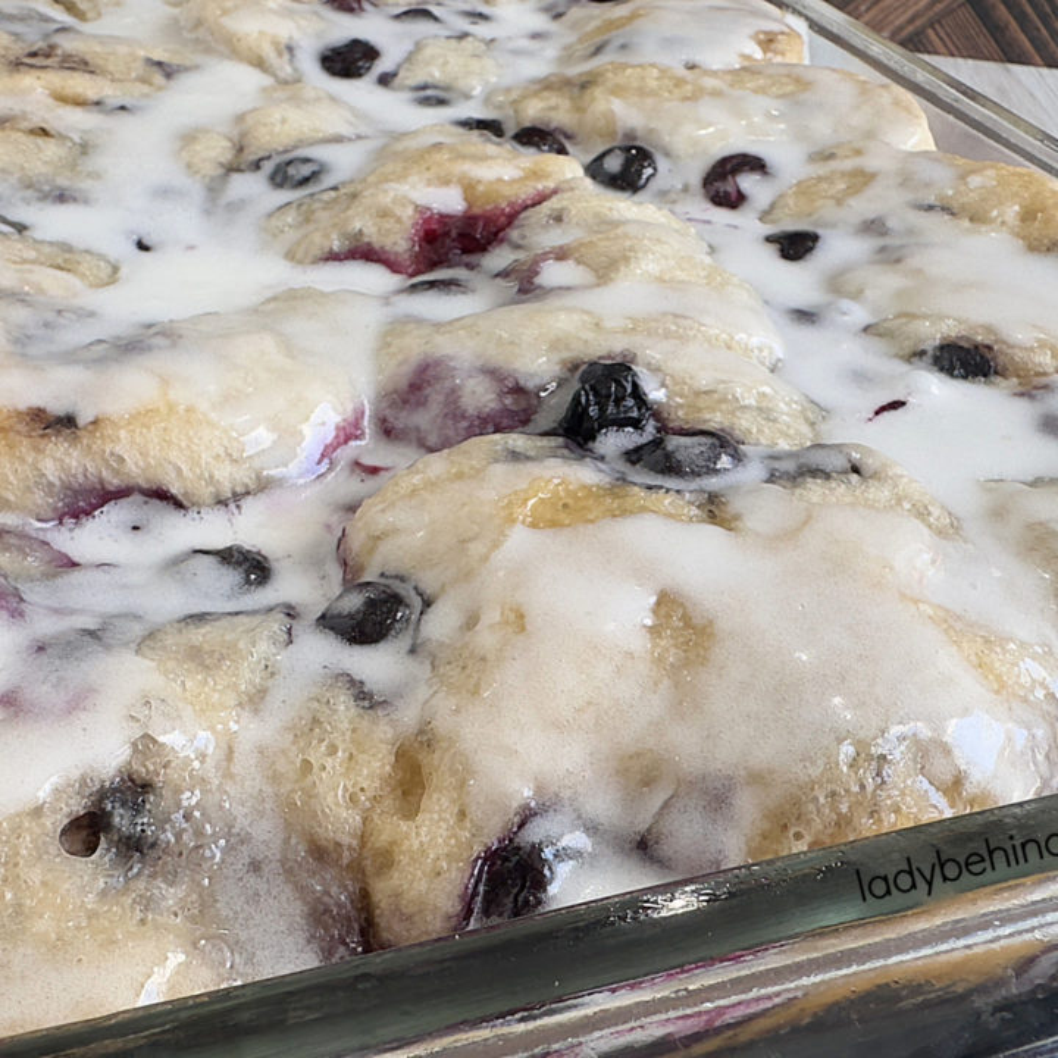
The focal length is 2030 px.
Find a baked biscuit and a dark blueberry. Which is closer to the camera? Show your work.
Baked biscuit: at (716, 106), depth ≈ 28.7 cm
Dark blueberry: at (686, 454), depth ≈ 20.4 cm
Depths: 20.4 < 28.7
Closer to the camera: dark blueberry
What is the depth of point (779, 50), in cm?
31.2
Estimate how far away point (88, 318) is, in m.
0.23
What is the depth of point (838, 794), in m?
0.17
